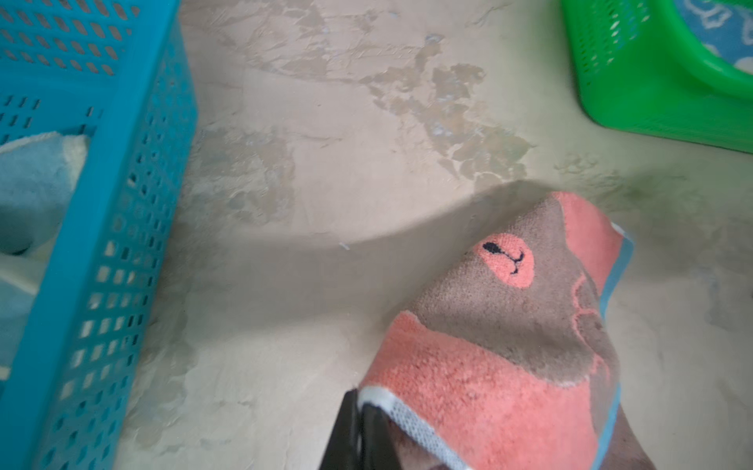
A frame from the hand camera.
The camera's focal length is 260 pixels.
Q: Suppose a sheet of paper hides the photo's right half. Would most of the blue basket seen at <95, 75> be hidden?
A: no
Q: Which vertical rule-of-thirds line is the green basket seen at <655, 84> nearer to: right or left?
A: right
Q: Relative to the green basket seen at <655, 84>, is the camera's pointing error a rightward one?
A: no
